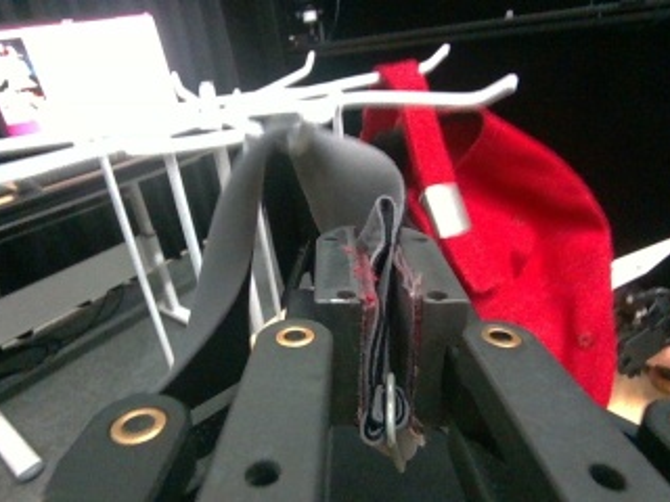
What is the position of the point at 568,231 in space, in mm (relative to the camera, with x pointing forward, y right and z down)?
(232, 119, -10)

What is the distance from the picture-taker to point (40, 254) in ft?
6.217

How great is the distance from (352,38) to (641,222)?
3.170 ft

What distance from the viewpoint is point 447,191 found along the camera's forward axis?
0.641ft

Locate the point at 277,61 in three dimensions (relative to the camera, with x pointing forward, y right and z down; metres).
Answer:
(1.493, -0.190, -0.624)

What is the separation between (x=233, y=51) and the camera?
4.835 ft

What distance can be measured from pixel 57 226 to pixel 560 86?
1.945m

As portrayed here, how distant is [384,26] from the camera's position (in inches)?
52.17

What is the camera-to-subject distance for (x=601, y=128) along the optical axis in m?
1.116

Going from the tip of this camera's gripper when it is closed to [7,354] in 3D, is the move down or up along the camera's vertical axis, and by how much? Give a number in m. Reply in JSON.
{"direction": "down", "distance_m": 0.433}

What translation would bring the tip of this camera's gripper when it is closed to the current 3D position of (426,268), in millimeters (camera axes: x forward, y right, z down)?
(-24, 10, -4)

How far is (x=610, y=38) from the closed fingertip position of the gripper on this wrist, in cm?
118.8

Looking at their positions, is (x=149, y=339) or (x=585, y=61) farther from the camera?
(x=149, y=339)

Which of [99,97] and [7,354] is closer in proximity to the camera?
[99,97]

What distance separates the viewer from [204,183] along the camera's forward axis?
2.584m

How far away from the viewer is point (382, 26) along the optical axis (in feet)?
4.357

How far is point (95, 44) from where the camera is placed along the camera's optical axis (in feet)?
5.049

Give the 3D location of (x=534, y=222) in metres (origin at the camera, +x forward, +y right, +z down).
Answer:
(0.235, 0.103, -0.014)

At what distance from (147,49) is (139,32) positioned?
2.35 inches

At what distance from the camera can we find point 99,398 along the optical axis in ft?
5.232

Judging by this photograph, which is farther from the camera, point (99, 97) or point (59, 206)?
point (99, 97)

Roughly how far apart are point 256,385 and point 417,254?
0.048 metres

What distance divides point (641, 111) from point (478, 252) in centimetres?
112.9

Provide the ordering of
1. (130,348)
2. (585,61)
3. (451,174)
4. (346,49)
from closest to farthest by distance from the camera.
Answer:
1. (451,174)
2. (585,61)
3. (346,49)
4. (130,348)

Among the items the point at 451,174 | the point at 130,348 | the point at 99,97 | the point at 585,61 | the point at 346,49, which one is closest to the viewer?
the point at 451,174

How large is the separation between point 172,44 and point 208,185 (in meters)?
0.749

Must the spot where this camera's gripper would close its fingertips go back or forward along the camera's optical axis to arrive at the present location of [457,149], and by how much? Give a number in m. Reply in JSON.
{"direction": "forward", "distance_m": 0.121}
